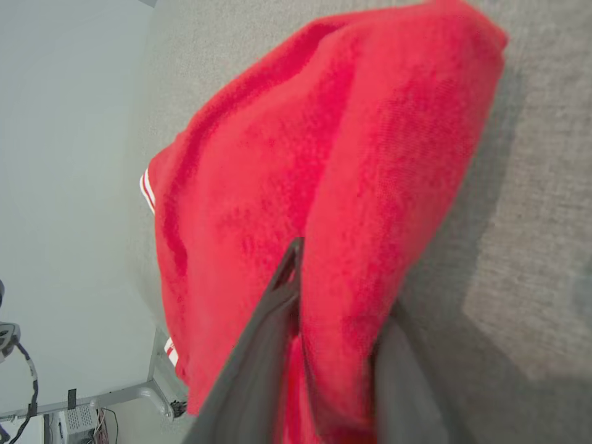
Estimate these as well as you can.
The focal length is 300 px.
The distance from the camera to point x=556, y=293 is eight centimetres.
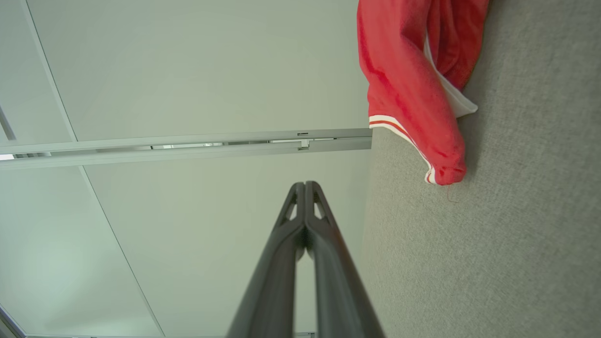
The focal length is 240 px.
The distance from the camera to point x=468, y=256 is seventeen centimetres.
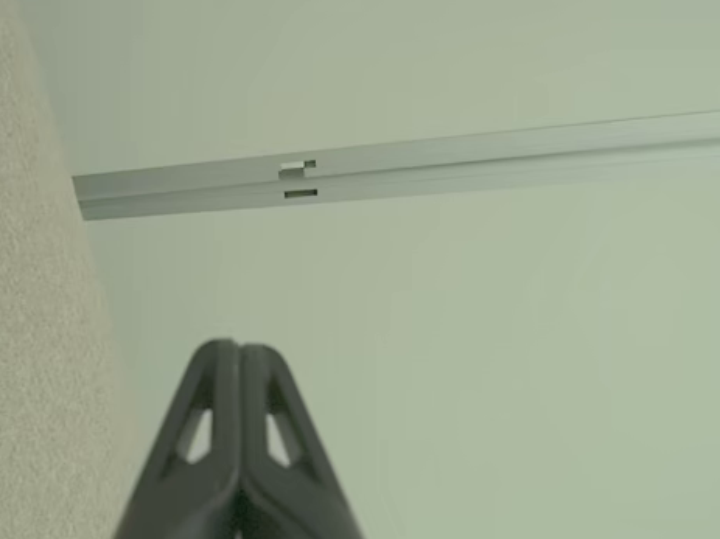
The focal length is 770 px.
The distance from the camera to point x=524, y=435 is ninety-eight centimetres.
